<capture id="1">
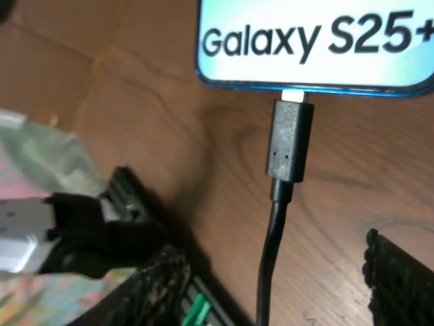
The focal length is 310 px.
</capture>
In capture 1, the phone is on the right.
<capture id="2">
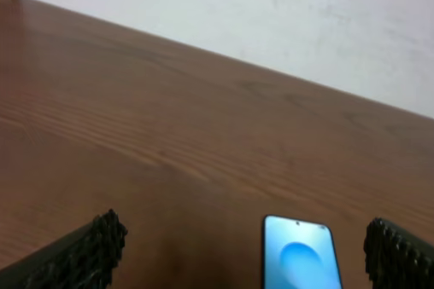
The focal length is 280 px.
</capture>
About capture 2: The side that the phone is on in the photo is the right.
